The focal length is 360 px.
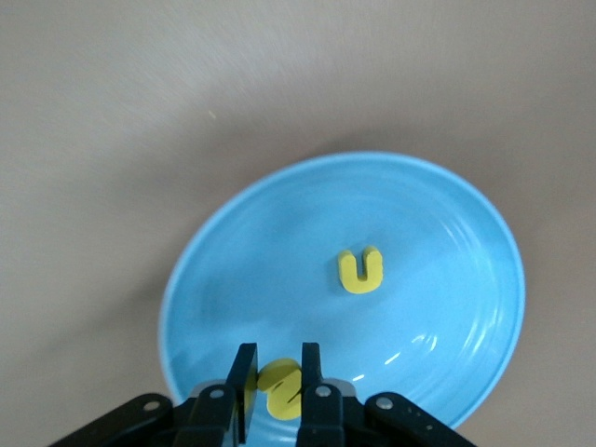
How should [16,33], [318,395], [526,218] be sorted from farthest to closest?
[526,218]
[16,33]
[318,395]

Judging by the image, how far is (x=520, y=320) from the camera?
7.94 inches

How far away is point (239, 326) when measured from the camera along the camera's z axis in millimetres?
198

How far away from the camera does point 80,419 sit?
0.211 meters

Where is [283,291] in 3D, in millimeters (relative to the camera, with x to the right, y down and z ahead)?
(-9, 34, 197)

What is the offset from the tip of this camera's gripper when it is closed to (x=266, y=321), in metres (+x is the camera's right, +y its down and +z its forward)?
(-0.009, -0.010, 0.036)

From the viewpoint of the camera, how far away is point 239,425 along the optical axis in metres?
0.126

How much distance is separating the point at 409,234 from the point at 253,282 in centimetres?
8.8

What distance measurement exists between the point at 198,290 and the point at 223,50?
115 mm

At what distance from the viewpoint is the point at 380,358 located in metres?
0.218

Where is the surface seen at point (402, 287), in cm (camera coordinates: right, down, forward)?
(5.8, 3.4, 20.6)

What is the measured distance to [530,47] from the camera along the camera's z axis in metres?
0.183

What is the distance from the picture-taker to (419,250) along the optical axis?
200 millimetres

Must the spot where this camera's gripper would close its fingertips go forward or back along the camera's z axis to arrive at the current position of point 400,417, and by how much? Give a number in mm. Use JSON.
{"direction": "back", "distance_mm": 62}

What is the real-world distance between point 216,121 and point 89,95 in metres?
0.057

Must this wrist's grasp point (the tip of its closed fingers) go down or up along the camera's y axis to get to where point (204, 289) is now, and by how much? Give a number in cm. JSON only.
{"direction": "up", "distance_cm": 3.1}

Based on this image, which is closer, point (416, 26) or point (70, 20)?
point (70, 20)

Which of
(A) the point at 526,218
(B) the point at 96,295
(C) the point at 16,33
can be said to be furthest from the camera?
(A) the point at 526,218

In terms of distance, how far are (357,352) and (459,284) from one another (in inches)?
2.82

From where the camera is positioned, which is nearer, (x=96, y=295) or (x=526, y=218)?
(x=96, y=295)

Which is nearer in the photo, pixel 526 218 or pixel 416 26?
pixel 416 26

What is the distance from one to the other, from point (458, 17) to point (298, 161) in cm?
10.4

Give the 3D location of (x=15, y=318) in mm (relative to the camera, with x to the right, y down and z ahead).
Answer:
(-149, 47, 187)

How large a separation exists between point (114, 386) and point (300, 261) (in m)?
0.131

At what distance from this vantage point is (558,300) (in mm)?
235

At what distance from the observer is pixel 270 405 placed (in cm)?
14.9

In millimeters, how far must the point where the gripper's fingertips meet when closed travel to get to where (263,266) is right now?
50
